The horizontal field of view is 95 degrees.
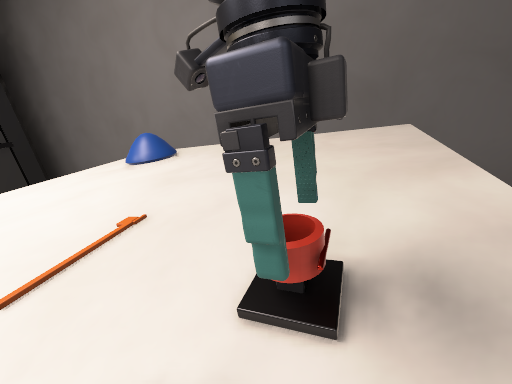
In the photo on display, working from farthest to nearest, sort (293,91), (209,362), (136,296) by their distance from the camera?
(136,296), (209,362), (293,91)

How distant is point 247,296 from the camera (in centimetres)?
23.2

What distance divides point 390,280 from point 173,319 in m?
0.222

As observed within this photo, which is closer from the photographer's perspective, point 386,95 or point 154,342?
point 154,342

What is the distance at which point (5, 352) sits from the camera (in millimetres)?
229

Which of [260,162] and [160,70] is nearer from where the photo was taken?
[260,162]

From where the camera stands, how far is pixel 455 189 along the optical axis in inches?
16.05

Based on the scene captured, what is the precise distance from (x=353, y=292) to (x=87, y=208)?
69.8 centimetres

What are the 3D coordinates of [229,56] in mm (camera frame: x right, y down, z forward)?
(-13, -68, 118)

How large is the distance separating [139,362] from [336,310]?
0.171 m

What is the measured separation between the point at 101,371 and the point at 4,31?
14.149 ft

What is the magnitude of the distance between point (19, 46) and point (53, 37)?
25.75 inches

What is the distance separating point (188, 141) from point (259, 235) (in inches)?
93.44

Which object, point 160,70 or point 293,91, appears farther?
point 160,70

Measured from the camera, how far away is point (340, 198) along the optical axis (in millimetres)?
447

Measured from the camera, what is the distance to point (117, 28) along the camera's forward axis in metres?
2.187

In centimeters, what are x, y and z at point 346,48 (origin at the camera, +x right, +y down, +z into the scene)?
(61.0, -96.8, 159.0)

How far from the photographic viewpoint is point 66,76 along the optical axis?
264.8 centimetres

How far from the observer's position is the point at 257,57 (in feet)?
0.371

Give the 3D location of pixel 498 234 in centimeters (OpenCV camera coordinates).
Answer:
(28.7, 5.0, 27.9)

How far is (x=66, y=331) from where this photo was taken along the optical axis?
0.794ft

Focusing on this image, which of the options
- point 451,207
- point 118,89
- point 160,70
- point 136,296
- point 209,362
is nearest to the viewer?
point 209,362

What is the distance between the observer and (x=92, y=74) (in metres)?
2.497
